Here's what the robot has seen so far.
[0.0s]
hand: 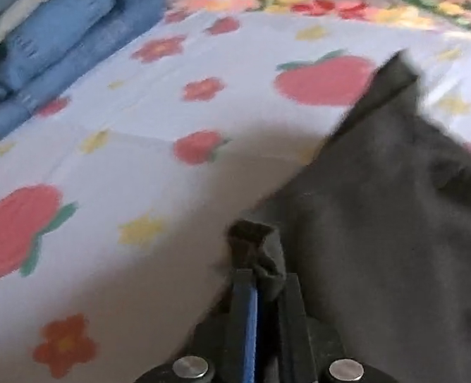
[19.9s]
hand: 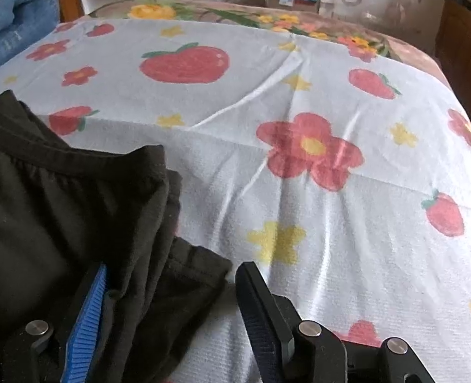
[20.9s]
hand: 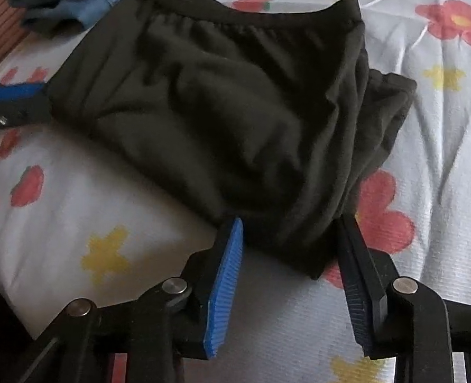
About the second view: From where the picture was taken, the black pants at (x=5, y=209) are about 12 centimeters away.
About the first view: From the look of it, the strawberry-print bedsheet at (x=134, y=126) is 31 centimeters from the camera.
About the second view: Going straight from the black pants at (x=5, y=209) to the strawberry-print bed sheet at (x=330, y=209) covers 17 centimeters.
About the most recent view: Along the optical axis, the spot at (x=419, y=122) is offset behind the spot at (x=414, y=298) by 7 centimeters.
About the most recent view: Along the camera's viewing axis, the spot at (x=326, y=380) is 10 centimeters out.
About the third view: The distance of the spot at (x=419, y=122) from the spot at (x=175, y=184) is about 12 centimeters.
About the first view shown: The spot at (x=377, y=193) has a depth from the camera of 19 centimeters.
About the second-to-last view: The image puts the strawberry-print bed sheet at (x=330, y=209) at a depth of 16 centimeters.
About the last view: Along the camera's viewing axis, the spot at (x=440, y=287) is 10 centimeters out.
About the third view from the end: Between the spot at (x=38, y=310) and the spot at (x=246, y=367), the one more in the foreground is the spot at (x=246, y=367).
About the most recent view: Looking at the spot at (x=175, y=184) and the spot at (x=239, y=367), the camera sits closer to the spot at (x=239, y=367).
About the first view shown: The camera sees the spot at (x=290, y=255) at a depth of 17 centimeters.
